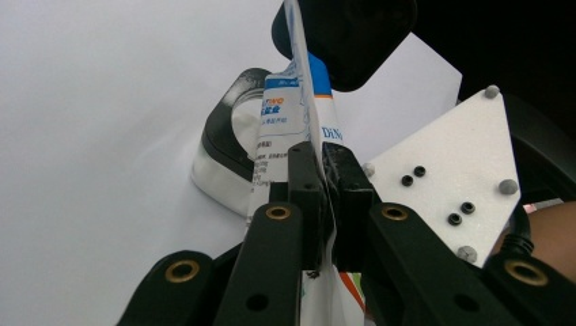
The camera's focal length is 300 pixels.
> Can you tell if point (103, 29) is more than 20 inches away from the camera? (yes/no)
No.
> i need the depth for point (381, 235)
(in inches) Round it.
Approx. 3 inches.
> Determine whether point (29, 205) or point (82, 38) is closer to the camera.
Point (29, 205).
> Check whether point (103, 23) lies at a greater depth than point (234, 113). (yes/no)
Yes.
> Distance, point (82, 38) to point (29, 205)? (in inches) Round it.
Approx. 6 inches.
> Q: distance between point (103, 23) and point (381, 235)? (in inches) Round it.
Approx. 12 inches.
